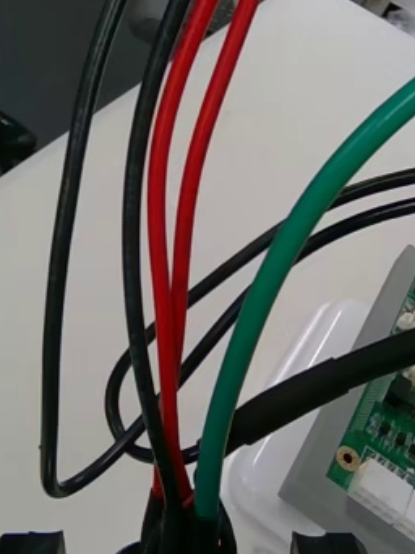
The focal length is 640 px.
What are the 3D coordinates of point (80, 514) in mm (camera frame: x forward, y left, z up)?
(351, 70, -131)

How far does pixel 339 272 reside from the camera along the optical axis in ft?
1.74

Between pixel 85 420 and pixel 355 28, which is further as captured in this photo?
pixel 355 28

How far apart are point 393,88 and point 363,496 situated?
23.81 inches

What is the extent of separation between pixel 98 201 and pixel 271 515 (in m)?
0.30

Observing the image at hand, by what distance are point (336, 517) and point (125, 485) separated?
16.8cm

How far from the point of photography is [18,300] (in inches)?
16.78

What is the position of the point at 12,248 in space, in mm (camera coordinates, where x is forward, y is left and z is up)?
(452, 140, 20)

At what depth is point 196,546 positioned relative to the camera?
91 mm

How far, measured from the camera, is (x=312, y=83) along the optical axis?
69.0cm

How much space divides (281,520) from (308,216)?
0.689 ft

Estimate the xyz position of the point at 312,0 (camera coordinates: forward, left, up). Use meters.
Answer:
(0.822, -0.136, 0.360)

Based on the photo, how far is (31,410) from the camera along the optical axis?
38.1 centimetres

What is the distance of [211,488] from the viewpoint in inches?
3.58

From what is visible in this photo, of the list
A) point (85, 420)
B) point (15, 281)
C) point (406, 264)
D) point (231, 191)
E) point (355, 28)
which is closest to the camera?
point (406, 264)

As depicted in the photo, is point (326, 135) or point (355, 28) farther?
point (355, 28)

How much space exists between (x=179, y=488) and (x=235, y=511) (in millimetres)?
192

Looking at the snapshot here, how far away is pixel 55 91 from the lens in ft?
5.68

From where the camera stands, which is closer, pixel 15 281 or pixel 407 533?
pixel 407 533

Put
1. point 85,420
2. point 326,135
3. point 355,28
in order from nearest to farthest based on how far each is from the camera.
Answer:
point 85,420
point 326,135
point 355,28

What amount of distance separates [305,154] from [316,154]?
1.3 cm

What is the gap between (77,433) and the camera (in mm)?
373

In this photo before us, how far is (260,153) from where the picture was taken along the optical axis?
23.13 inches
